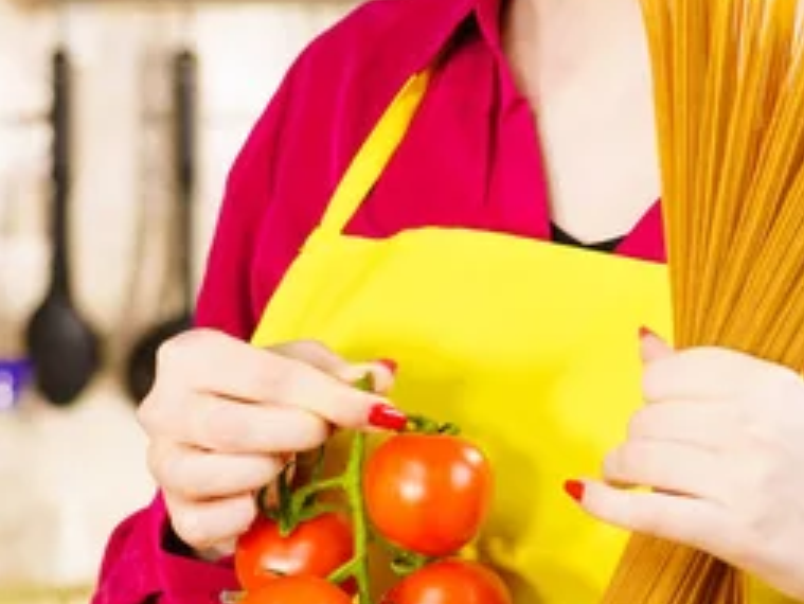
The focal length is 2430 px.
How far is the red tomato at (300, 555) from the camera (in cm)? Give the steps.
Opposite edges: (234, 558), (352, 537)
Real span ~ 5.0 cm
Span in the image = sqrt((352 - 234)**2 + (558 - 537)**2) = 120 px
Depth = focal length * real span / span in the image = 2430 * 5.0 / 120 = 101.2 cm
